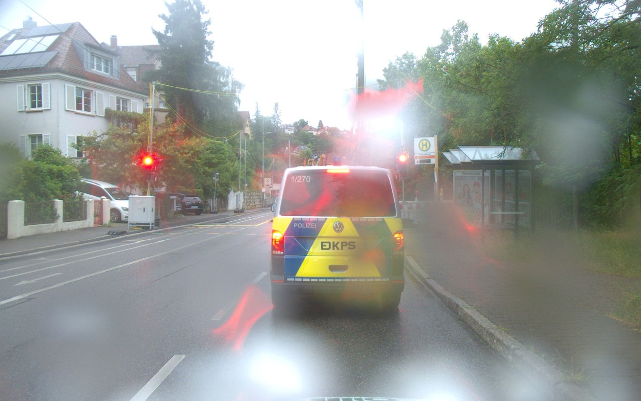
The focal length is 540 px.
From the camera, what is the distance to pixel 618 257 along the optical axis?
1075cm

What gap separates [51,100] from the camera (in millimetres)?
33676

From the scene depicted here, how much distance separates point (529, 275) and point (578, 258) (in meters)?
1.73

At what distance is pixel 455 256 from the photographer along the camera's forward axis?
42.2 ft

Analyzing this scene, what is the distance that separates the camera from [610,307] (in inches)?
279

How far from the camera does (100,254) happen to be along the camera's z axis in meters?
14.0

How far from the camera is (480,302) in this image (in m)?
7.34

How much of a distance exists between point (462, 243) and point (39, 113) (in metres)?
29.1

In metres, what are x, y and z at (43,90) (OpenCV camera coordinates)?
(-17.64, -6.38, 33.75)

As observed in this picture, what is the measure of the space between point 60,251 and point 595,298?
1294 cm

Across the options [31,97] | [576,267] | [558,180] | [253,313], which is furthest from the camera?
[31,97]

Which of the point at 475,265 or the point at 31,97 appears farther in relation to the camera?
the point at 31,97

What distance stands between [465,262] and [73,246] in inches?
433

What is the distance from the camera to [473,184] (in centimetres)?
1906

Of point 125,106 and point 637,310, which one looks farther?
point 125,106

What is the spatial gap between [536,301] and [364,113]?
51.9 meters

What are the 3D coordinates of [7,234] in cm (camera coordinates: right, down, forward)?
(-1011, 114, 1714)

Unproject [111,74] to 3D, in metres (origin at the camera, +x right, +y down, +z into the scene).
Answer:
(-15.39, -8.42, 38.72)

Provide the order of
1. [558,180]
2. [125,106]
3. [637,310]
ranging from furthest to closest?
[125,106], [558,180], [637,310]

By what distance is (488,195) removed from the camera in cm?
1903

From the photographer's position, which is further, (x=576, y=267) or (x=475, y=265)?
(x=475, y=265)

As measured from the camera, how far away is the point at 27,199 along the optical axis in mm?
18814

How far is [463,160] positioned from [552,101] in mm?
3029
